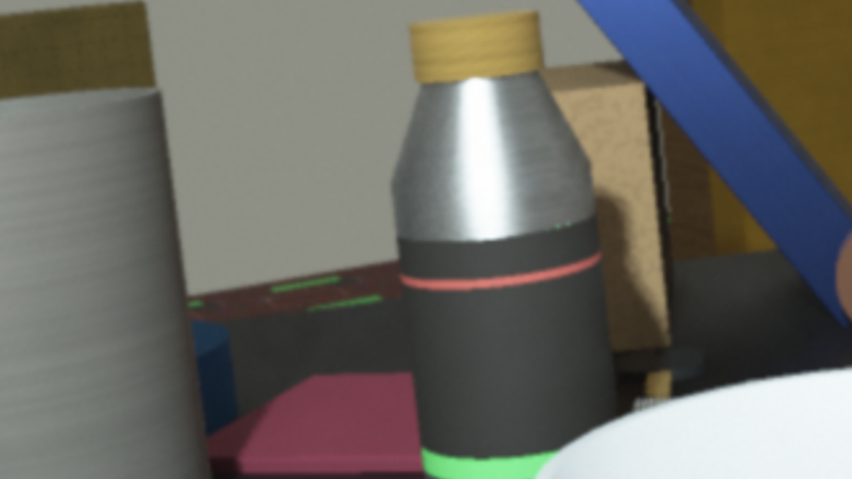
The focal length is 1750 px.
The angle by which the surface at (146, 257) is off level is 90 degrees.
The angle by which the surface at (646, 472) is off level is 51 degrees.
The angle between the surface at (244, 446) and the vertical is 88 degrees.
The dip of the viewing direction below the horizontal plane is 9 degrees.
